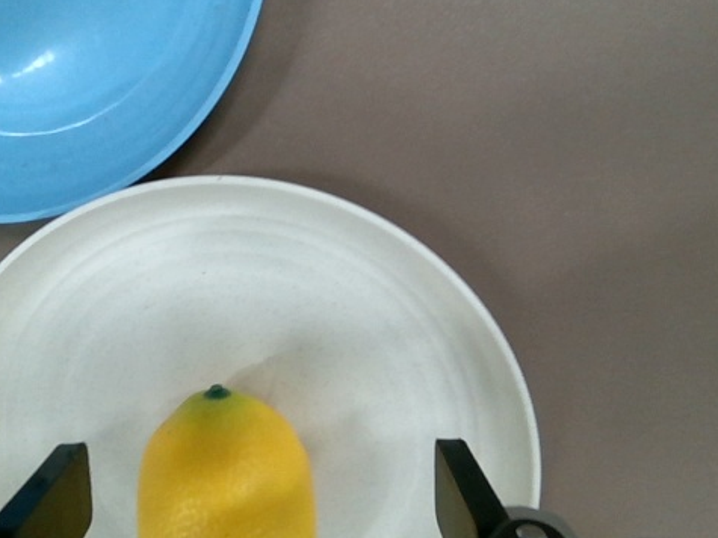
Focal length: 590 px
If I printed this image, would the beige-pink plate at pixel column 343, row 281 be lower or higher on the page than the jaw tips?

higher

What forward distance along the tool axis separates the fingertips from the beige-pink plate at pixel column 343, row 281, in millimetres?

52

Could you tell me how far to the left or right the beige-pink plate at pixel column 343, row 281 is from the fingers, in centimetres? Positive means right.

2.7

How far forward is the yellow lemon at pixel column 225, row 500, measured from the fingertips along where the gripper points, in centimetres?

0.8

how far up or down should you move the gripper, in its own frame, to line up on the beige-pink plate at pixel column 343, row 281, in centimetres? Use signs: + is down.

-3.8

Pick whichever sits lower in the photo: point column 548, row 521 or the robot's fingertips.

point column 548, row 521

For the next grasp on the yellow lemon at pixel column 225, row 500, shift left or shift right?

left

